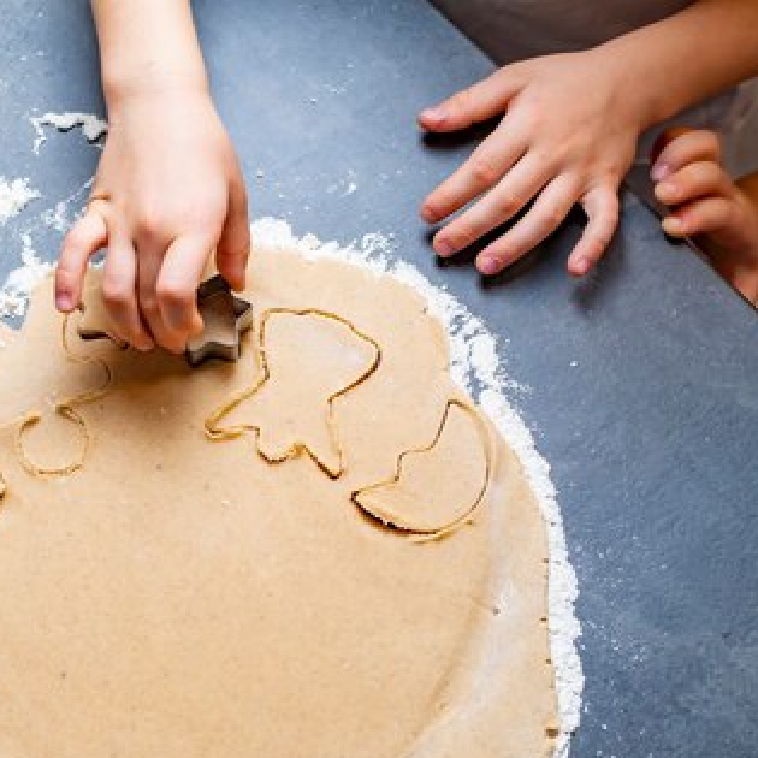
Range to the star-shaped cookie cutter seen at <227, 335>, in inches? Round it. Around 35 inches
Distance of the star-shaped cookie cutter seen at <227, 335> relative to the spot at <415, 718>, in inches? Round it. Around 7 inches
Calculate the distance from the spot at <200, 417> to the spot at <301, 547>. (Unit: inches) Round it. Around 3 inches
Find the distance between the spot at <200, 417> and the camera. (Unit: inches) Round it. Around 35 inches
Could you estimate how far the spot at <448, 362> is from the camera, in inches? Round it. Around 35 inches
What's the distance to the spot at <415, 718> from the camera position, in inches? Round it. Around 33 inches
How far is the spot at <301, 547> from where the picture was taken, in inches? Round it. Around 34 inches
